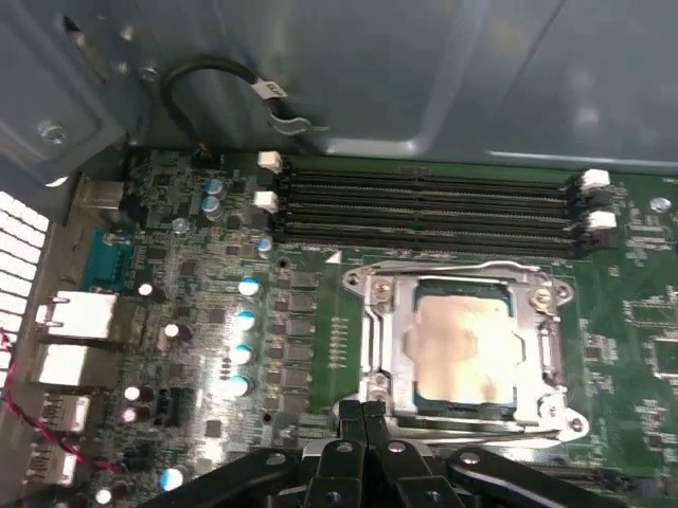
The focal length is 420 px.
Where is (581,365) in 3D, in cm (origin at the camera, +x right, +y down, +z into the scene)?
(10.4, 4.6, 17.8)

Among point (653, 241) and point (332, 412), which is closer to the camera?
point (332, 412)

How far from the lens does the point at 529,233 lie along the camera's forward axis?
192mm

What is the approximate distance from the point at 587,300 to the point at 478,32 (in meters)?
0.12

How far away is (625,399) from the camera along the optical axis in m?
0.17

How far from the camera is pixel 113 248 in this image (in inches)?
7.32

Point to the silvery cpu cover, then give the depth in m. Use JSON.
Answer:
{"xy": [386, 349], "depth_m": 0.174}

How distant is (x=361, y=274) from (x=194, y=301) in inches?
2.95

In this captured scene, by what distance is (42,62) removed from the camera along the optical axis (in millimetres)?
119

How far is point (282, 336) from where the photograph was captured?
18.0 cm

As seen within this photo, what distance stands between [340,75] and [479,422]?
0.15 metres

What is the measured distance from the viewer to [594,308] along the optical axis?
0.607 ft

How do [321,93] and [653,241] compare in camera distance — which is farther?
[653,241]

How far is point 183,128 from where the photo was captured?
0.18 meters

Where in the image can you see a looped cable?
[210,64]

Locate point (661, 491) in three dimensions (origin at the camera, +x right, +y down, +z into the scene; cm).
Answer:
(12.7, 9.1, 16.3)

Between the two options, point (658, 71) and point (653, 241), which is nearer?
point (658, 71)

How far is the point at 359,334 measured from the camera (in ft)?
0.59

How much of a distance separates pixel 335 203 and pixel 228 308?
0.07m
